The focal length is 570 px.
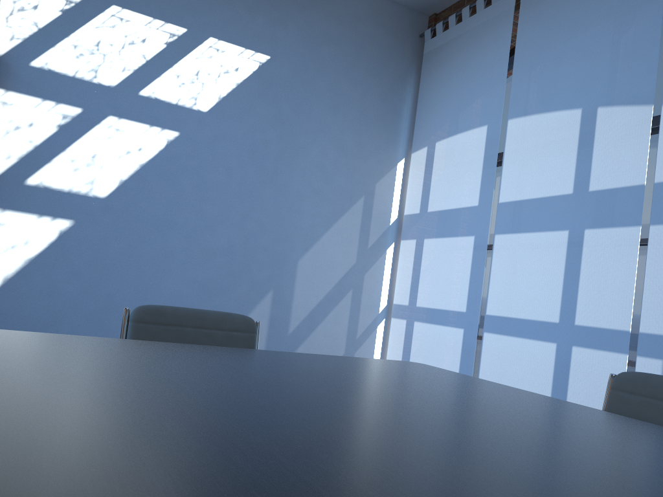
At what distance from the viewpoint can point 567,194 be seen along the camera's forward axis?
3868 millimetres

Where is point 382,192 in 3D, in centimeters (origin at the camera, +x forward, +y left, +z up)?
(559, -50, 77)

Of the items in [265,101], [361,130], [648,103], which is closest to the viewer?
[648,103]

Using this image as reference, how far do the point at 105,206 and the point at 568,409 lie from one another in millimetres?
3835

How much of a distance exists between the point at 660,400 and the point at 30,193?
414 centimetres

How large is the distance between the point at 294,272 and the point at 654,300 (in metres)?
2.91

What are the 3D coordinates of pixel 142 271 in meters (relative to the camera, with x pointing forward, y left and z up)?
(4.57, 1.51, 0.00)

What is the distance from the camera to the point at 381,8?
18.2 feet

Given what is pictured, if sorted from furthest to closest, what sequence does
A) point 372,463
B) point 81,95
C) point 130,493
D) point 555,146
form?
point 81,95
point 555,146
point 372,463
point 130,493

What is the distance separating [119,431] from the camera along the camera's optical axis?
0.79 m

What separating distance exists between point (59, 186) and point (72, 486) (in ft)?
13.8

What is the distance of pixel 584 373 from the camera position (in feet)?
11.7

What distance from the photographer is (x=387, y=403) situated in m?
1.30

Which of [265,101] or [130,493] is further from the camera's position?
[265,101]

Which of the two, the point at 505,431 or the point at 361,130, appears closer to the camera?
the point at 505,431

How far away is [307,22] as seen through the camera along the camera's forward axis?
17.1 ft

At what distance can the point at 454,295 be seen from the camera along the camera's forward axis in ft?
15.6

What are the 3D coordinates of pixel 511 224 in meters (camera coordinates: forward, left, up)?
(4.30, -1.35, 0.35)

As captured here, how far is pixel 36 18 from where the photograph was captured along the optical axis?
420cm

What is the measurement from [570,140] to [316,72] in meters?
2.40

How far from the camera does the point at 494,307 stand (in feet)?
14.2

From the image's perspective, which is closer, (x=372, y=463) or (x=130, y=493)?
(x=130, y=493)

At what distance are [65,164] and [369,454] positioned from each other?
4168mm
